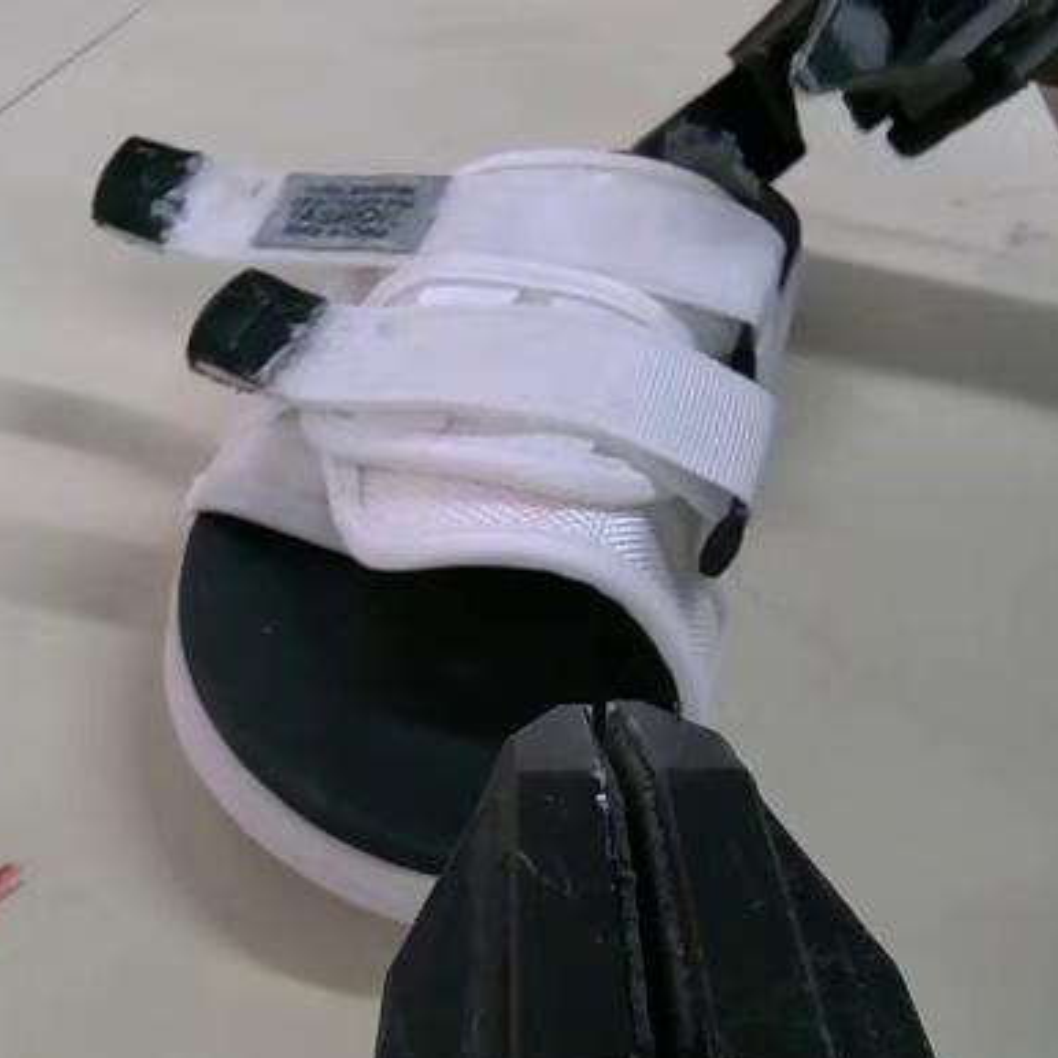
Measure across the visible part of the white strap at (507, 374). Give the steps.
Real span ≈ 8.5 cm
Edge pixels: (311, 333), (770, 429)
Span in pixels = √((770 − 311)² + (429 − 333)²) = 469 px
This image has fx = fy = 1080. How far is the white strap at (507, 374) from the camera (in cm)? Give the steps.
Distance from the camera = focal length × real span / span in pixels = 1080 × 8.5 / 469 = 19.6 cm
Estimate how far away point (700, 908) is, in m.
0.065
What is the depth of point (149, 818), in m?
0.184
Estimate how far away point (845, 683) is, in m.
0.225
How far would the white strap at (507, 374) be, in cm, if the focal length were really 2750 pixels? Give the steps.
Distance from the camera = focal length × real span / span in pixels = 2750 × 8.5 / 469 = 49.8 cm
